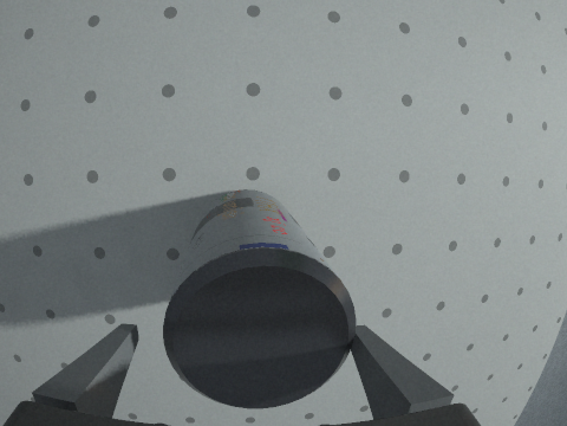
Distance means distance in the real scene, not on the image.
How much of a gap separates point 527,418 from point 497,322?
8.676ft

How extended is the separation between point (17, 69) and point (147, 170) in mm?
128

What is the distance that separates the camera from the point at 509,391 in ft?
1.041

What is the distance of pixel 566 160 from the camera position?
254 mm

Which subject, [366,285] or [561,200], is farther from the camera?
[561,200]

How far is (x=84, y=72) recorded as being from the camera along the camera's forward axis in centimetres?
17.8

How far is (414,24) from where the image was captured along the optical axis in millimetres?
205

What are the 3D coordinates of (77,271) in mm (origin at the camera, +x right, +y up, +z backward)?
(-147, -43, -206)

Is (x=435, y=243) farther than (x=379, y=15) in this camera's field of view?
Yes

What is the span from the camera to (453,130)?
0.227 m

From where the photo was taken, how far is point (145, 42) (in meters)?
0.181

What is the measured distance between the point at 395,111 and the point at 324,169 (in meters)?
0.066

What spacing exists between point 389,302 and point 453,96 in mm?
164

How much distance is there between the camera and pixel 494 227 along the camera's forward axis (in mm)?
252

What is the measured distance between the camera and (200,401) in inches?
9.69

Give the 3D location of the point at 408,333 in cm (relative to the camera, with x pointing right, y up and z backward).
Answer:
(10.8, -10.1, -26.0)

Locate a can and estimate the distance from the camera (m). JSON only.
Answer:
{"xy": [256, 307], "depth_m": 0.099}

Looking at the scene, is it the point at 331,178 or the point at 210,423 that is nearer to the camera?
the point at 331,178
